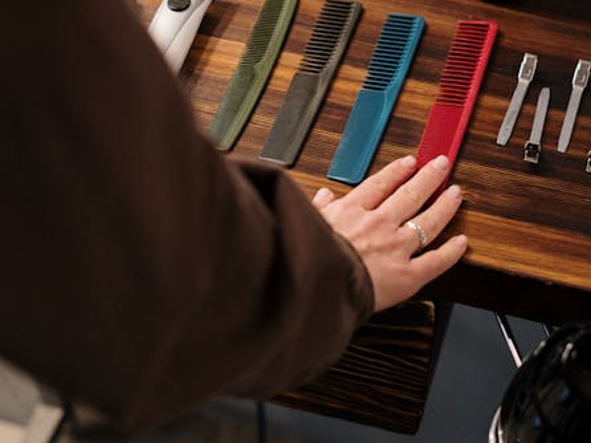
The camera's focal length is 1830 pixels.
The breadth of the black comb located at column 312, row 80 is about 0.03 meters.
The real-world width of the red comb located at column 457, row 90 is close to 0.03 meters.
